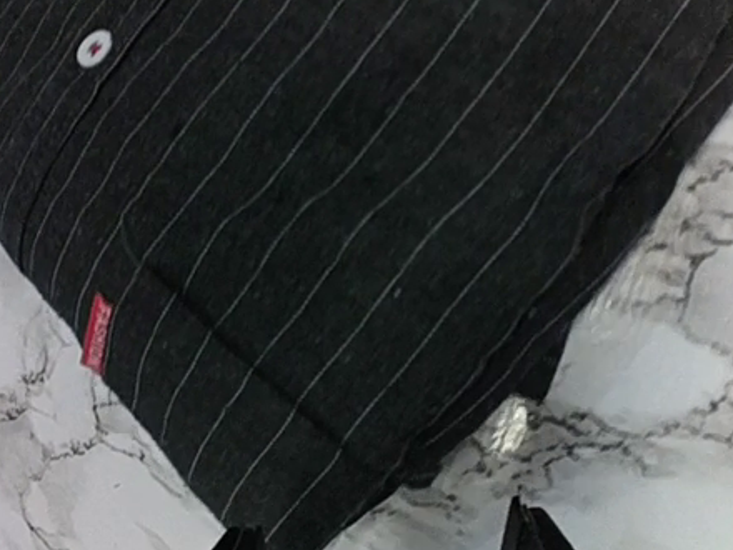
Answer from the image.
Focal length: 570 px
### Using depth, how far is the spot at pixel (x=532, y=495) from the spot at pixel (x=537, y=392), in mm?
26 mm.

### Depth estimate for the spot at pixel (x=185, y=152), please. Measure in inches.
4.7 in.

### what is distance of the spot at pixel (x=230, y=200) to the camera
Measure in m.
0.116 m.

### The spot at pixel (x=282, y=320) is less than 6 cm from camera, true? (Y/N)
N.

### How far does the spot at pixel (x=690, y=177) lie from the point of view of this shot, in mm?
125 mm.

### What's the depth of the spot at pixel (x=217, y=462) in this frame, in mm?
114 mm.

